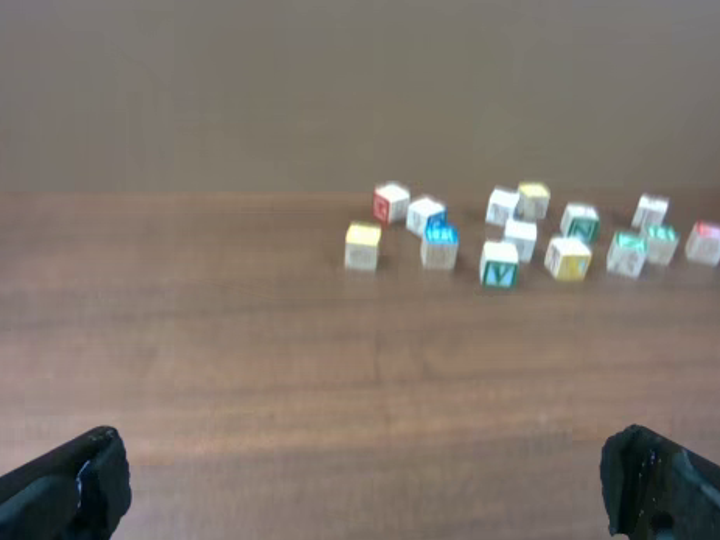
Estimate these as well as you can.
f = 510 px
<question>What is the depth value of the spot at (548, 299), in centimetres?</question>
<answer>45.0 centimetres</answer>
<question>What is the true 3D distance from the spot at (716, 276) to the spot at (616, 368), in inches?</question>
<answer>8.5 inches</answer>
